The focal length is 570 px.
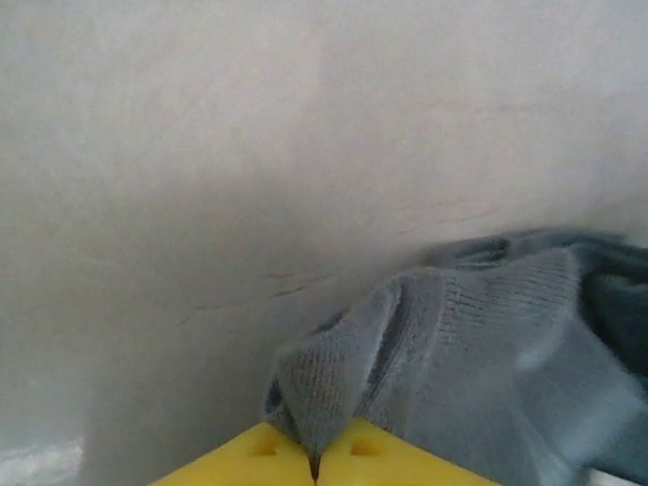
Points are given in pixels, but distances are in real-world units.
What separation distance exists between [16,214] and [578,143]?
0.169m

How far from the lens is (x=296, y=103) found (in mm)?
121

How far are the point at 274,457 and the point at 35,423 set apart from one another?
54mm

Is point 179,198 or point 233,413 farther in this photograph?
point 233,413

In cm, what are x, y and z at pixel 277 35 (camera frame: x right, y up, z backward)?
(-0.9, 4.2, -11.5)

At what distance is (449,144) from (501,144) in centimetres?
2.2

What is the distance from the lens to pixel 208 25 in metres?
0.106

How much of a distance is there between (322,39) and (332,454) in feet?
0.278

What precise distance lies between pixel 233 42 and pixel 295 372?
65mm

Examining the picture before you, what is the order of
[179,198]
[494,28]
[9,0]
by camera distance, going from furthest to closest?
[494,28] > [179,198] > [9,0]

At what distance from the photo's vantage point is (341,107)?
12.9 centimetres

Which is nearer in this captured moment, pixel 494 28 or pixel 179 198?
pixel 179 198

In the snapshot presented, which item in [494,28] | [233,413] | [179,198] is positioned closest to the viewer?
[179,198]

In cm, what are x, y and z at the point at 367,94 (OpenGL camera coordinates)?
(1.0, 3.5, -13.2)

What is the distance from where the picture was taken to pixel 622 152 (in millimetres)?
209

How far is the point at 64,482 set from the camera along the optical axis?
0.110 metres

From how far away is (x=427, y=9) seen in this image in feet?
0.449

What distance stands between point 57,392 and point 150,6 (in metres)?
0.073

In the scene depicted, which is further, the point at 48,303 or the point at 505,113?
the point at 505,113

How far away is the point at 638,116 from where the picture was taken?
8.26 inches

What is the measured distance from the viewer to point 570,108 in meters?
0.183

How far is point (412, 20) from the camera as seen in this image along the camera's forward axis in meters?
0.135

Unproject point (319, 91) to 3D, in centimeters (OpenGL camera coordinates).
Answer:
(-0.1, 3.3, -12.4)
